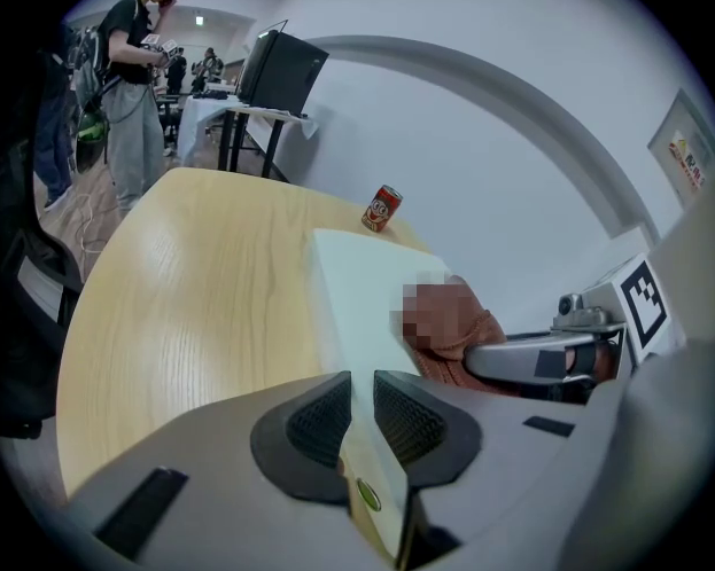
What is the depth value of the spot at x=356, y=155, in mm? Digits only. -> 1023
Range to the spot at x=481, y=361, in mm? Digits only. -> 105
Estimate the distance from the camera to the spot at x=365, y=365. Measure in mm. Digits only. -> 118
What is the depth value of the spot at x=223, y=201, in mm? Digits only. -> 216
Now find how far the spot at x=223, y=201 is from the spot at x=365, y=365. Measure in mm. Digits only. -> 302
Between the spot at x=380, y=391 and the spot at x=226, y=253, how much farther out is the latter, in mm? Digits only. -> 77
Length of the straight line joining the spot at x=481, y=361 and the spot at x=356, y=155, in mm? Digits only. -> 1324
